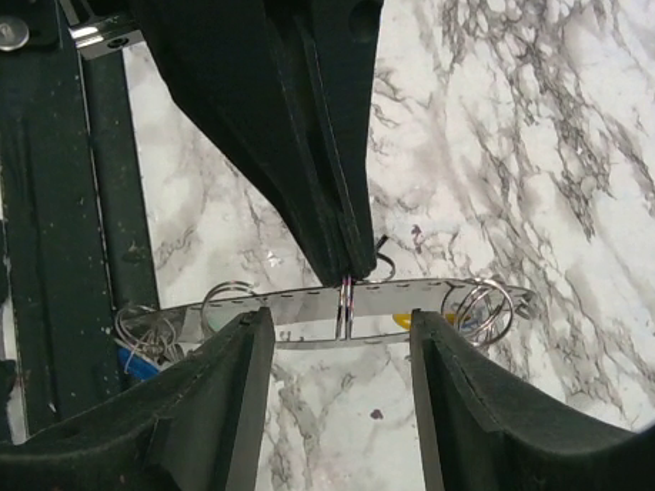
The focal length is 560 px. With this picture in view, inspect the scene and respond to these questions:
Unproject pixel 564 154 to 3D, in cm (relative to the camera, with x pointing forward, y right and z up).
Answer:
(52.1, 22.6, 8.7)

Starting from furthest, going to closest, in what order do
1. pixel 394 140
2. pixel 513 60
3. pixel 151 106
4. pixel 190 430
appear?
pixel 513 60 → pixel 394 140 → pixel 151 106 → pixel 190 430

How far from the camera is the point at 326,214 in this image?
149 millimetres

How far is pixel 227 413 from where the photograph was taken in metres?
0.11

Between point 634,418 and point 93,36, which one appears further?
point 634,418

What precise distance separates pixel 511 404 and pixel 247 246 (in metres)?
0.36

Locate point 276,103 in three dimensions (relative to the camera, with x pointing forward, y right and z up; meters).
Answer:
(0.120, -0.011, 0.030)

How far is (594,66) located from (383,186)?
0.922 feet

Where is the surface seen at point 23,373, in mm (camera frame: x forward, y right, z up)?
(377, -200, -84)

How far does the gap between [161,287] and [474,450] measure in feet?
1.21

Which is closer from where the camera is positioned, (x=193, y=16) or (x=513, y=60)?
(x=193, y=16)

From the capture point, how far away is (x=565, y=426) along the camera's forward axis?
0.228 feet

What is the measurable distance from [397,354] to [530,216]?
180mm

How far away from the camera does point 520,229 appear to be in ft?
1.60

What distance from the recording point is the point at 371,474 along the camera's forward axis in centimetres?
40.4

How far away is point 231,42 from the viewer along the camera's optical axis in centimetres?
10.6

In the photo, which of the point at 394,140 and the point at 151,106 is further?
the point at 394,140

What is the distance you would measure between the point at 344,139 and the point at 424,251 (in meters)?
0.34

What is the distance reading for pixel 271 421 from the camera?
40.1cm

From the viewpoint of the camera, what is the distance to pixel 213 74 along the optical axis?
0.11 metres

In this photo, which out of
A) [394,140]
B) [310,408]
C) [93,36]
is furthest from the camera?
[394,140]

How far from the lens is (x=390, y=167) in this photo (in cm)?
47.7

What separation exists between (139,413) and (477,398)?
0.05 m
